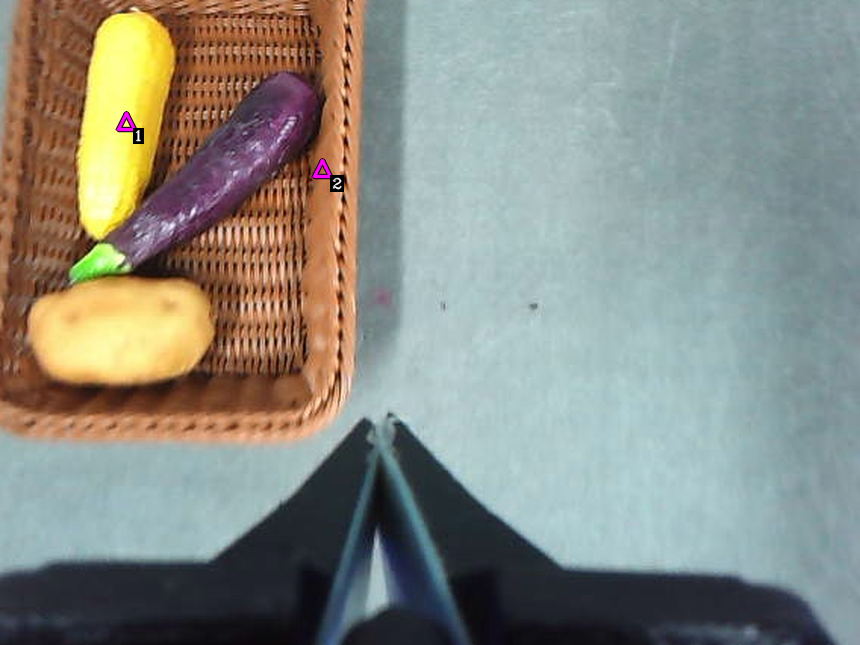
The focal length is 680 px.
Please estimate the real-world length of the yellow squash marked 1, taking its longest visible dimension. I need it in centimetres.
It's about 13.0 cm long.
